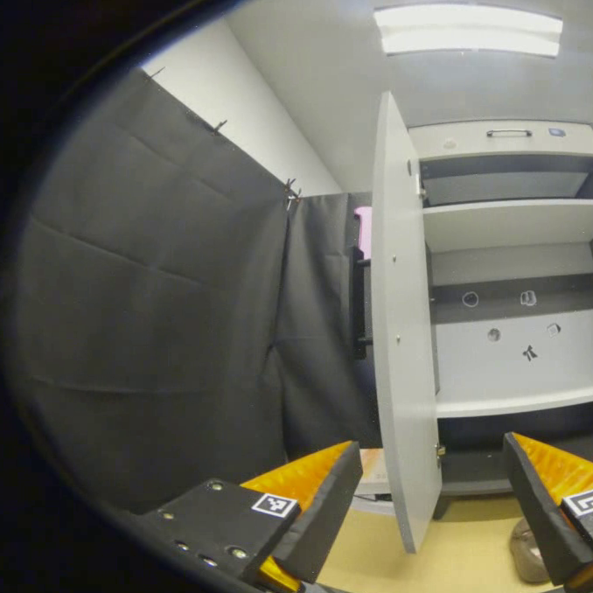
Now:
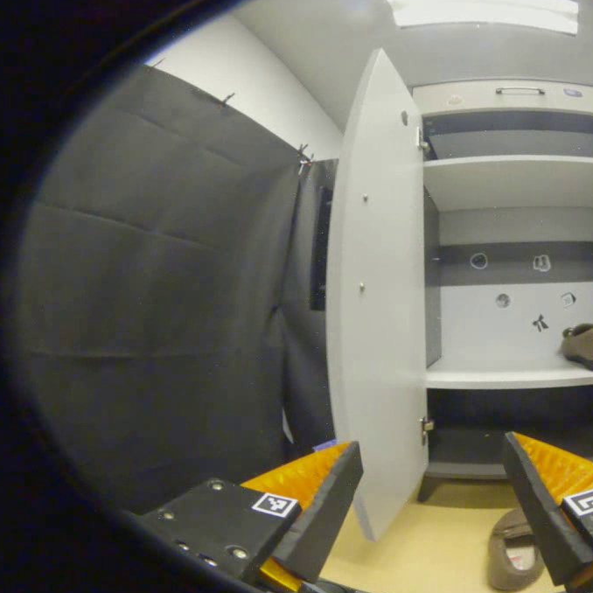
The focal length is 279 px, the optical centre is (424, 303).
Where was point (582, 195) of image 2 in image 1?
[564, 233]
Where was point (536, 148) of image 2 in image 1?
[521, 190]
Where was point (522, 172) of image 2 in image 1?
[510, 217]
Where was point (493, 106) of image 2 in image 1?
[485, 150]
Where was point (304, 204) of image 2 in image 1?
[294, 241]
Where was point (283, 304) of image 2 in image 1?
[278, 343]
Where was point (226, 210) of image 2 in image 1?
[220, 246]
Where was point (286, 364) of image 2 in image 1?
[284, 400]
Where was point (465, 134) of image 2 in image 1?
[457, 179]
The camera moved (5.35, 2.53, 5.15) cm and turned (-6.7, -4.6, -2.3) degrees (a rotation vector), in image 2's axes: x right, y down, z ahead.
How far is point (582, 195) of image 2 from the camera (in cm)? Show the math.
Same point in image 1: (564, 233)
Lens distortion: too large to triangulate
Estimated depth ≈ 58.1 cm
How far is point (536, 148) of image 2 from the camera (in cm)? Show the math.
Same point in image 1: (521, 190)
Lens distortion: too large to triangulate
Estimated depth ≈ 57.5 cm
